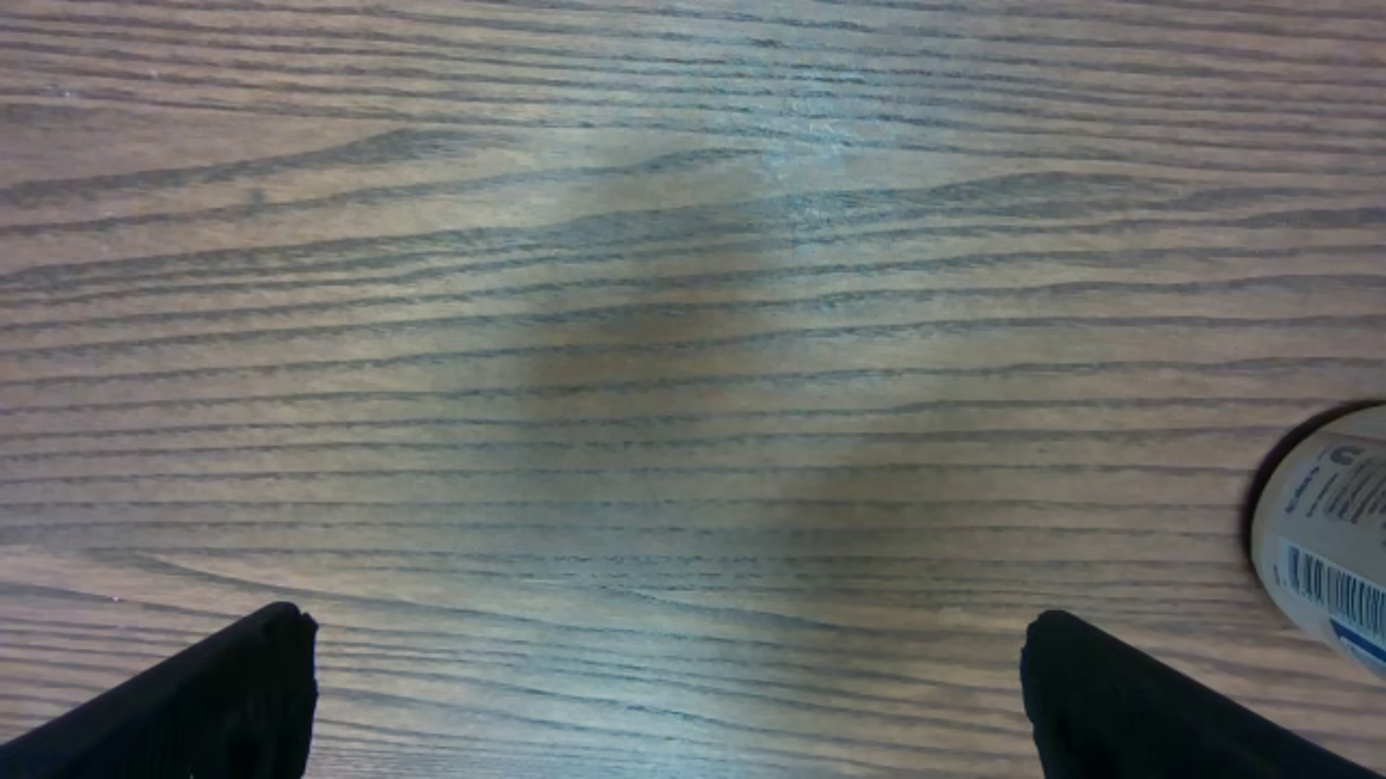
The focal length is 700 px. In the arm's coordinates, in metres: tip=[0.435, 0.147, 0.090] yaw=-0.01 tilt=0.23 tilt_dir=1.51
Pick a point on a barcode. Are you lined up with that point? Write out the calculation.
Barcode: at (1322, 583)
Spot straight below the gripper: (684, 447)
Offset right in the picture ≈ 0.147 m
Offset up in the picture ≈ -0.024 m
Picture right, in the arm's axes = (cos(yaw), sin(yaw)) = (cos(-0.01), sin(-0.01)) = (1.000, -0.010)
Picture up, in the arm's axes = (-sin(yaw), cos(yaw)) = (0.010, 1.000)
Move = offset right * picture right + offset up * picture up = 0.147 * (1.000, -0.010) + (-0.024) * (0.010, 1.000) = (0.147, -0.025) m
Goal = tip + move = (0.435, 0.147) + (0.147, -0.025) = (0.582, 0.122) m
Length of the move = sqrt(0.147^2 + (-0.025)^2) = 0.149 m
Lined up (within 0.02 m)? 0.149 >= 0.02, so no
